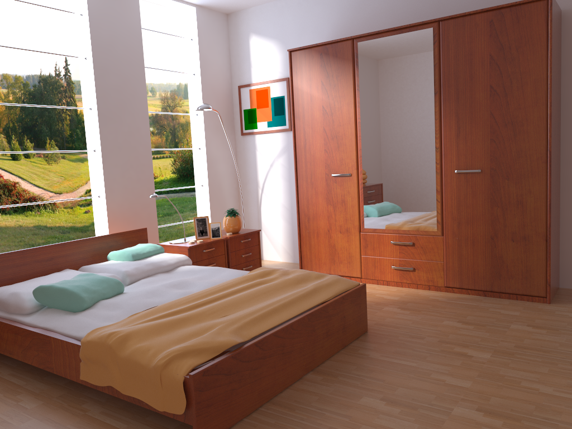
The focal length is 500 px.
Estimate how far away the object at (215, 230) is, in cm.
414.1
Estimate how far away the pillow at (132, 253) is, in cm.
370.2
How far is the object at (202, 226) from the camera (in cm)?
415.9
